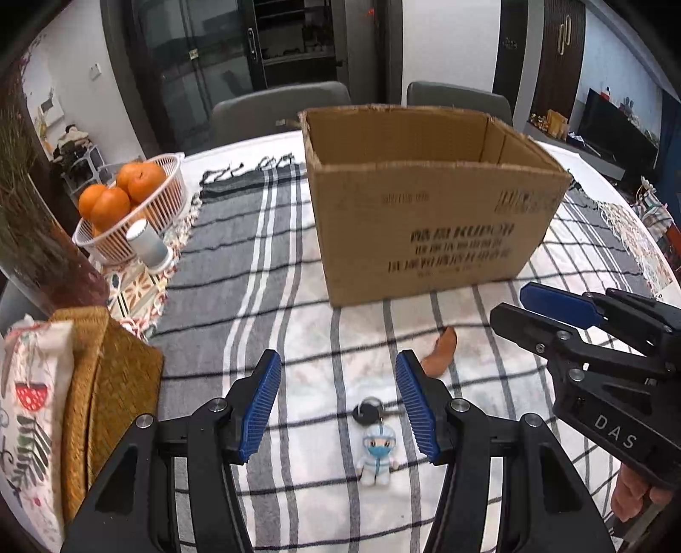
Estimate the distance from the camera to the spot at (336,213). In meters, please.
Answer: Approximately 0.164 m
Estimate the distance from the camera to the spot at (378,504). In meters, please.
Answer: Approximately 0.156 m
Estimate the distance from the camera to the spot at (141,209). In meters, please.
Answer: Approximately 0.297 m
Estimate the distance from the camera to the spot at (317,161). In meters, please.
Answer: Approximately 0.145 m
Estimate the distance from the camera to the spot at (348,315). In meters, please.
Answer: Approximately 0.258 m
